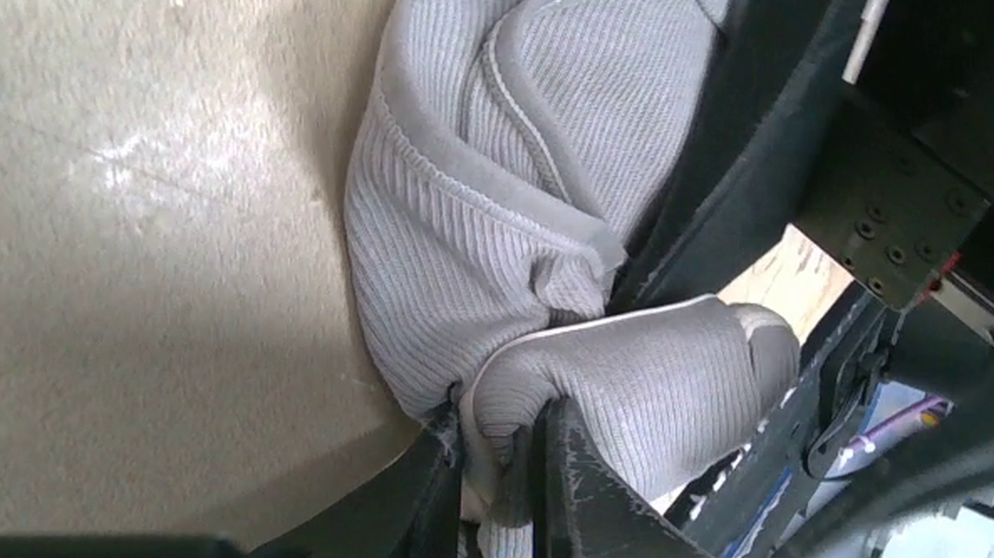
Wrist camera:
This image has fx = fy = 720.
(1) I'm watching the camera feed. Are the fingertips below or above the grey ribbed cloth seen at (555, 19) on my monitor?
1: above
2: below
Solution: 2
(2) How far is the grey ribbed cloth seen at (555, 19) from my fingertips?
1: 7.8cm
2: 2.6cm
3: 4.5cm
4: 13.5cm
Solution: 1
